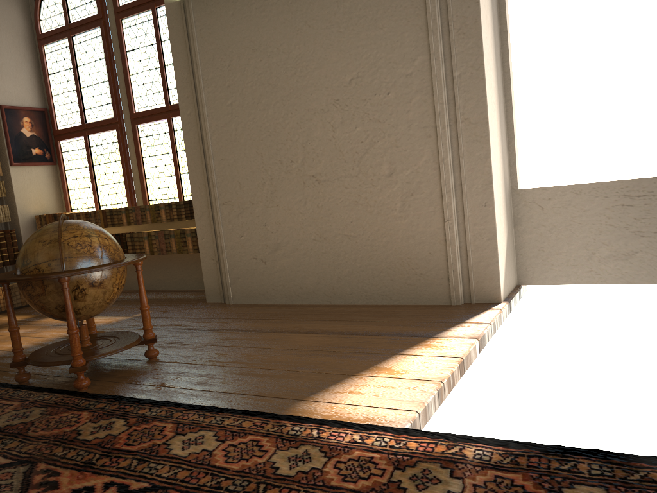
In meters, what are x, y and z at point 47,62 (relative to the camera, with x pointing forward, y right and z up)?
(9.93, -4.90, 3.41)

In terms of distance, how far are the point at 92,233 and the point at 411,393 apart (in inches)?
119

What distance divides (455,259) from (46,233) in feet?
13.0

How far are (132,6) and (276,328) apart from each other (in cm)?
594

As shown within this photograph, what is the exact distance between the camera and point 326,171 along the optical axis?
6.64 meters

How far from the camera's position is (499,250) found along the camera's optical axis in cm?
602

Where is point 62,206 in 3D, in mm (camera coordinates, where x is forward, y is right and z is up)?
(10348, -4838, 936)

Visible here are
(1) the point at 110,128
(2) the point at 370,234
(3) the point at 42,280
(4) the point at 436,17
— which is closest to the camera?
(3) the point at 42,280

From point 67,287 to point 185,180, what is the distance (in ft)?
15.1

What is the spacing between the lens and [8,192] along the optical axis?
9.62m

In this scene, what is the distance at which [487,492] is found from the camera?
2508mm

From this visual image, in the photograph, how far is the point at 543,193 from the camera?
651 centimetres

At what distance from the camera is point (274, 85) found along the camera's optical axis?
22.2ft

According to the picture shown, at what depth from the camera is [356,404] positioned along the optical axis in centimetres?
372

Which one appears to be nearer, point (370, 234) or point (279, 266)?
point (370, 234)

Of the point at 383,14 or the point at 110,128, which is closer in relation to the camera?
the point at 383,14

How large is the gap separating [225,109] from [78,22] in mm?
4089

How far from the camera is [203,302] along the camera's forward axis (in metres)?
8.02

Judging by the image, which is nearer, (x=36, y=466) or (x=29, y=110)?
(x=36, y=466)

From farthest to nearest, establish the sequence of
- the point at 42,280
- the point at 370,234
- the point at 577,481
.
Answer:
the point at 370,234 → the point at 42,280 → the point at 577,481

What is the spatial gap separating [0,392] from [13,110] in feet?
21.5

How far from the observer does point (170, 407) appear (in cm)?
398

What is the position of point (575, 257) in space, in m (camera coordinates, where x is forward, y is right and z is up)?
(6.46, 2.80, 0.01)
